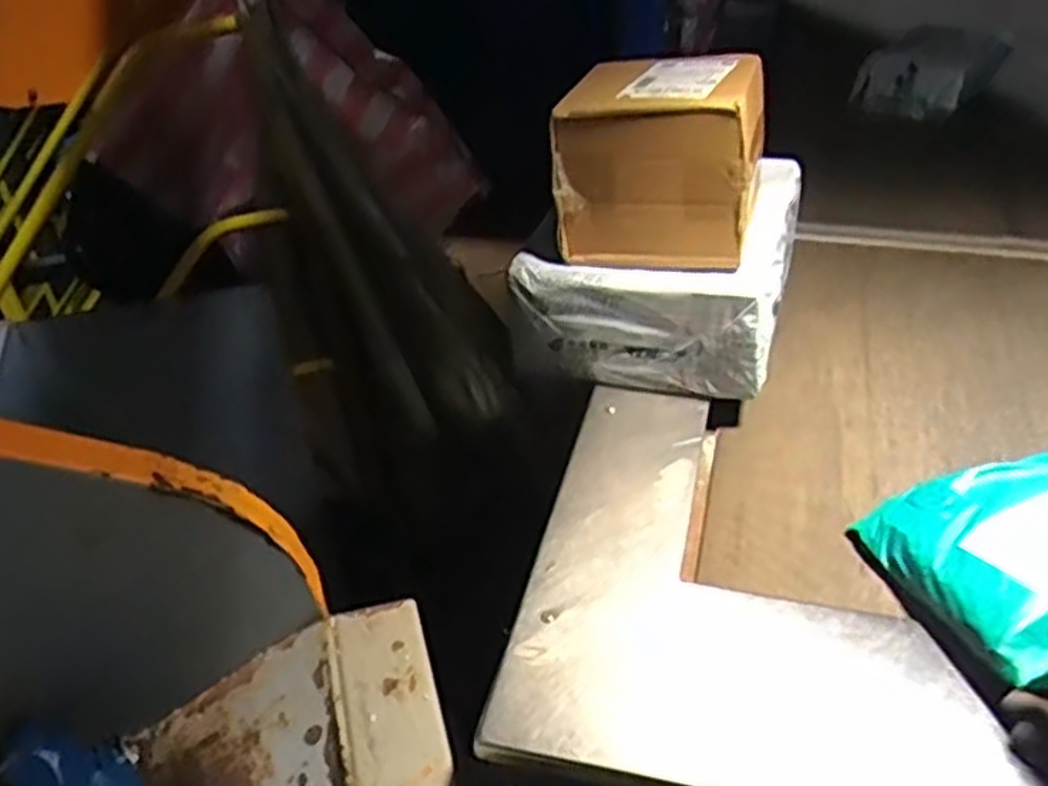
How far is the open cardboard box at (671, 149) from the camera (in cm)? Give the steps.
Opposite edges: (657, 59), (658, 270)
True size: about 18.7 cm
Apparent size = sqrt((658 - 657)^2 + (270 - 59)^2) = 211 px
Focal length: about 900 px
Distance = focal length * true size / apparent size = 900 * 18.7 / 211 = 79.8 cm
